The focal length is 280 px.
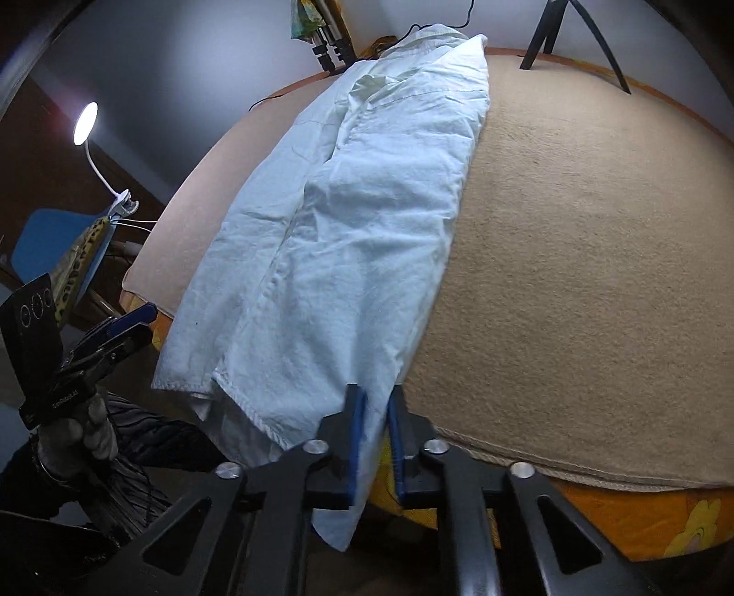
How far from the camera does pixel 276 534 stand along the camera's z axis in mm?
47

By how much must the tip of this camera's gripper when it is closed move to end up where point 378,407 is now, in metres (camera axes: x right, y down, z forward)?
(0.002, 0.000, -0.016)

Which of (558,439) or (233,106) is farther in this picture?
(233,106)

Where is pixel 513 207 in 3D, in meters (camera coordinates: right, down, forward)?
(0.092, -0.071, 0.156)

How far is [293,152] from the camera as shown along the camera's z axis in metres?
0.252

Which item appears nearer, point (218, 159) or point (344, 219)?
point (344, 219)

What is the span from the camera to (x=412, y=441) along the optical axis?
85mm

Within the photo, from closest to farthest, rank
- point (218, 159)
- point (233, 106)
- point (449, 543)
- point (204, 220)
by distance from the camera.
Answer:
1. point (449, 543)
2. point (204, 220)
3. point (218, 159)
4. point (233, 106)

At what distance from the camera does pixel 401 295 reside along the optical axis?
0.432ft

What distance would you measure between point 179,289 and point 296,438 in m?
0.245

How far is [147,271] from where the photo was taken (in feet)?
1.133

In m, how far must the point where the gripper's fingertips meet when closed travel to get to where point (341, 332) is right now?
0.034

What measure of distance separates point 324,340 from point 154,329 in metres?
0.255

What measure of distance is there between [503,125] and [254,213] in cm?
24.1

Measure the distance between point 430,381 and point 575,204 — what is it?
5.98 inches

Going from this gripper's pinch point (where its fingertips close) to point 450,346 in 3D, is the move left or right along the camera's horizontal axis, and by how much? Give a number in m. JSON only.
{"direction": "right", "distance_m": 0.039}

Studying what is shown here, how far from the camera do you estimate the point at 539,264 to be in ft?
0.449

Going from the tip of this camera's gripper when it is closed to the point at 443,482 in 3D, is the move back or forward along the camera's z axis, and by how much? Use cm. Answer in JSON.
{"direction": "back", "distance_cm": 6.1}

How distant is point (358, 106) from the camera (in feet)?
0.760

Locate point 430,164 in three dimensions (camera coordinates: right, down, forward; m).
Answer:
(0.039, -0.099, 0.160)

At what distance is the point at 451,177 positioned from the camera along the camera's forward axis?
0.153 metres

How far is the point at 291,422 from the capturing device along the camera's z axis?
12.7 cm

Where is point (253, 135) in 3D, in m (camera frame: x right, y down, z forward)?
(-0.217, -0.340, 0.414)

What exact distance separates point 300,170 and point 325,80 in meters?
0.359

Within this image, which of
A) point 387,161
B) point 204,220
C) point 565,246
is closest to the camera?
point 565,246

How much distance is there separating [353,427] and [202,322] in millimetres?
163

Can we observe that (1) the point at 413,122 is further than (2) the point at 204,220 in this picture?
No
